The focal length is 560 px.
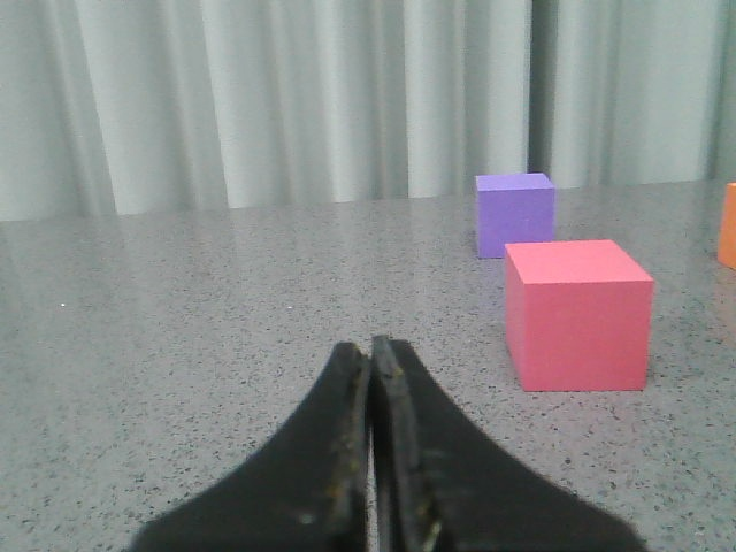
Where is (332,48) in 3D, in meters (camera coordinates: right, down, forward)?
(-0.041, -0.232, 0.651)

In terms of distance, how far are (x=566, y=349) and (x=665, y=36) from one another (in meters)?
0.529

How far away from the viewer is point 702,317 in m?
0.353

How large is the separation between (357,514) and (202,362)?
11.81 inches

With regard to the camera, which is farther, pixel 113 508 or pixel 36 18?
pixel 36 18

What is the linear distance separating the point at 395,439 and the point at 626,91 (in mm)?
712

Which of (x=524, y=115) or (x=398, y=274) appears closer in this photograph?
(x=398, y=274)

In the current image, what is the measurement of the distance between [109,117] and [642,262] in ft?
1.956

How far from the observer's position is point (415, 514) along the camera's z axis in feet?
0.221

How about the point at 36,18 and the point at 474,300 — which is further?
the point at 36,18

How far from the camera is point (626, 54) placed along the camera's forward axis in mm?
675

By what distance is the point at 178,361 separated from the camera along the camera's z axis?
348mm

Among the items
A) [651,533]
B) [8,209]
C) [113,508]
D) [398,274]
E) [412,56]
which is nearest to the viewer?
[651,533]

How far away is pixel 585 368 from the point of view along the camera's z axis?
28.4cm

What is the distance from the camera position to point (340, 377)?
0.319 ft

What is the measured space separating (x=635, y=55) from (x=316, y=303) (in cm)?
51.1

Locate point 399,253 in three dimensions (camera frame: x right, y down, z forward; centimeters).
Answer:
(2.8, 0.3, 50.8)

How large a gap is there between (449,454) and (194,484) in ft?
0.672

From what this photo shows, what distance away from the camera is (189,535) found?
5.4 centimetres

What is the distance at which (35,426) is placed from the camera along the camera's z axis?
29.3cm

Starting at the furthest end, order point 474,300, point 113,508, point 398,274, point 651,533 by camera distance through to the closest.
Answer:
point 398,274 > point 474,300 > point 113,508 > point 651,533

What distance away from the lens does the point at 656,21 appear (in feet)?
2.131

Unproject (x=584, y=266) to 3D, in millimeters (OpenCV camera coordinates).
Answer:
(110, 8, 288)
